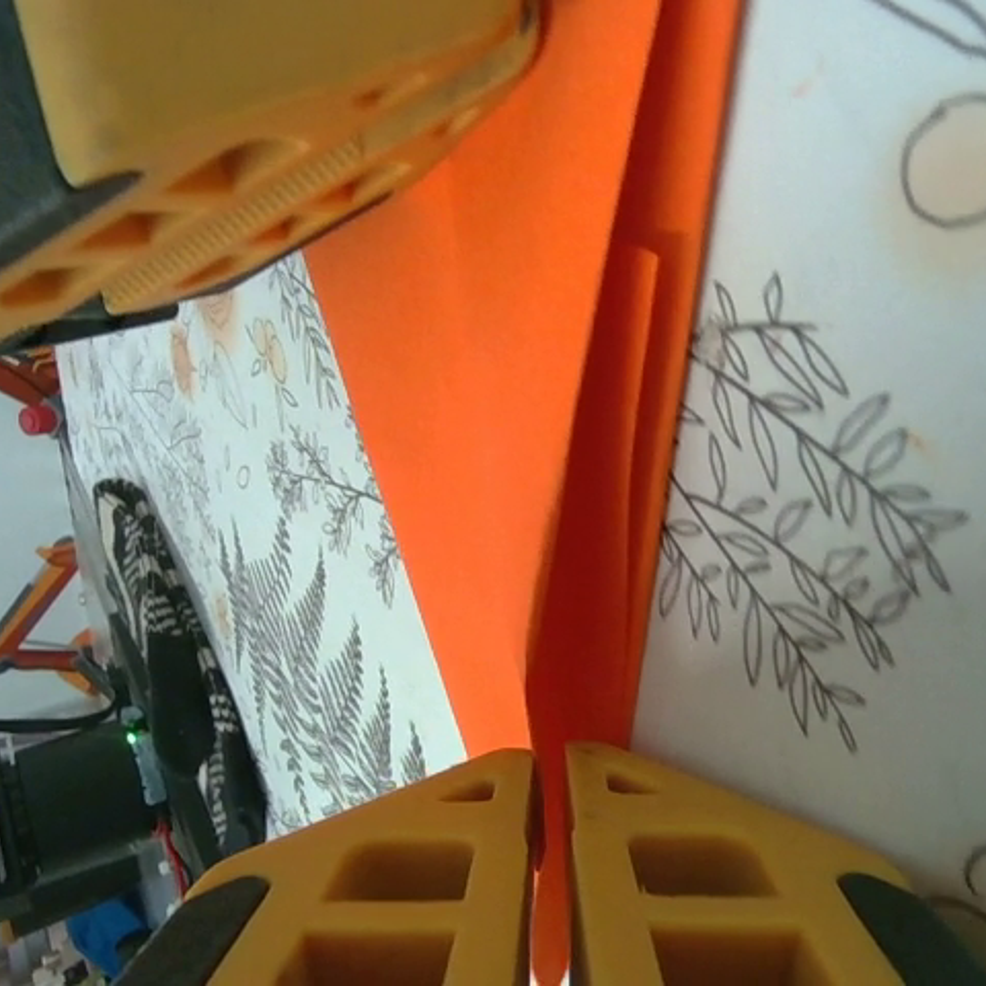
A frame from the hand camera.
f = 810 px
Question: would 0.39 in of forward travel leave the gripper short of the orange sheet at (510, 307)
[a] No [b] Yes
Answer: [b] Yes

Question: How much do the fingers need to go left or right to get in line with the orange sheet in inches?
Answer: 0.2 in to the left

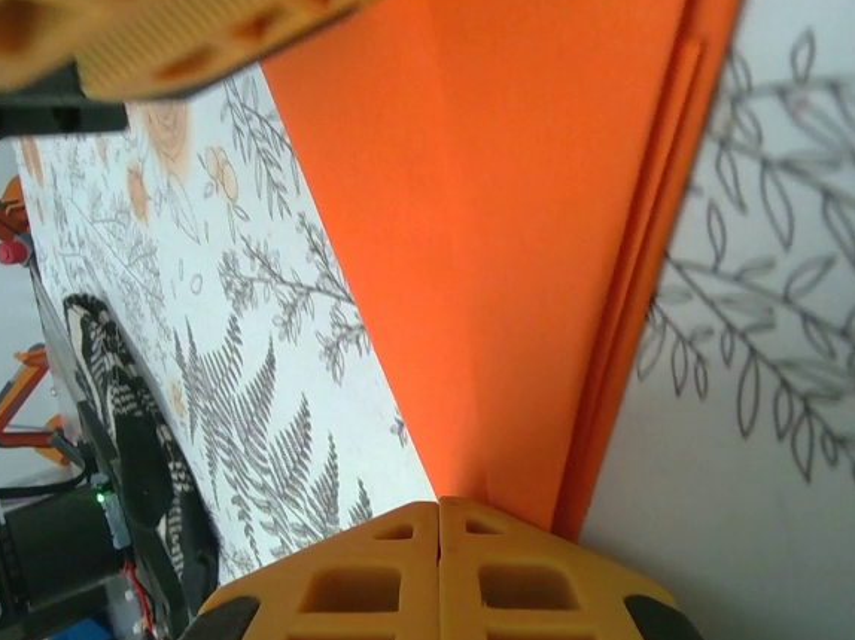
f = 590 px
Question: How much do the fingers need to go left or right to get in line with the orange sheet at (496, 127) in inches?
Answer: 0.3 in to the right

